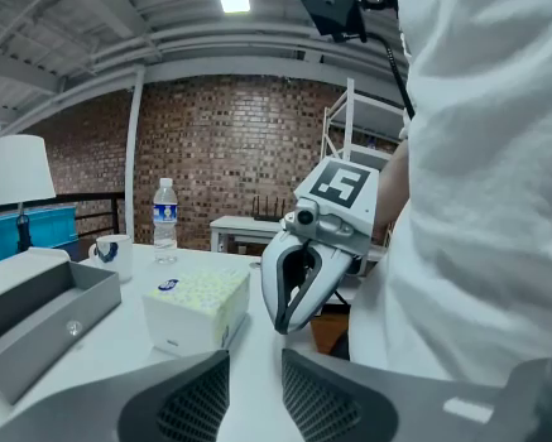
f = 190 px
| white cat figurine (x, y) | not found |
